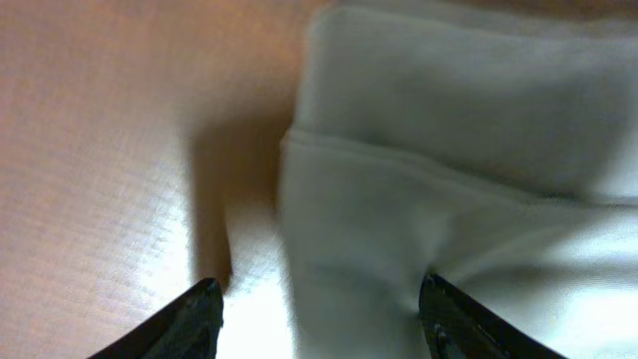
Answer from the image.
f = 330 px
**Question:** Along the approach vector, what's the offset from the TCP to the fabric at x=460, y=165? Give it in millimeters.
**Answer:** ~17 millimeters

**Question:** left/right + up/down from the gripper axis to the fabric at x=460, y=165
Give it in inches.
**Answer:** right: 1.6 inches and up: 1.3 inches

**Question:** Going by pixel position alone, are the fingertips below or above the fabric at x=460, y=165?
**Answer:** below

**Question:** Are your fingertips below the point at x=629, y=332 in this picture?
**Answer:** no

